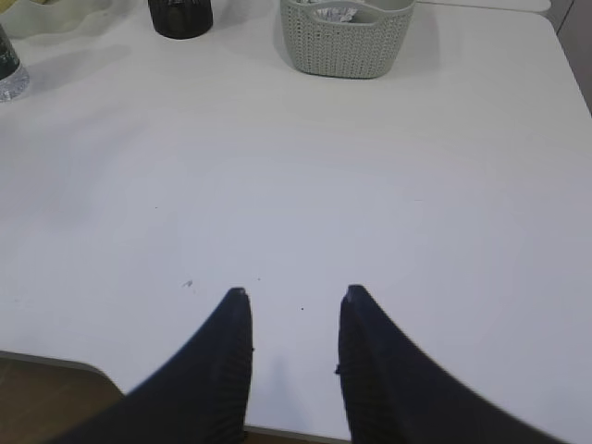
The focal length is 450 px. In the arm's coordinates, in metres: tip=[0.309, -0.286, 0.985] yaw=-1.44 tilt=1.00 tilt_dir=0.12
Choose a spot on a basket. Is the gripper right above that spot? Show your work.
Basket: at (346, 42)
Where the gripper would land: (280, 419)
Offset right in the image ≈ 0.070 m
Offset up in the image ≈ 0.370 m
Image right, in the arm's axes = (cos(yaw), sin(yaw)) = (cos(-1.44), sin(-1.44)) = (0.130, -0.991)
Image up, in the arm's axes = (-sin(yaw), cos(yaw)) = (0.991, 0.130)
Move = offset right · image right + offset up · image up = 0.070 · (0.130, -0.991) + 0.370 · (0.991, 0.130) = (0.376, -0.021) m
Goal = tip + move = (0.309, -0.286) + (0.376, -0.021) = (0.685, -0.307) m
Length of the move = √(0.376² + (-0.021)²) = 0.377 m
Lined up (within 0.02 m)? 0.377 ≥ 0.02, so no
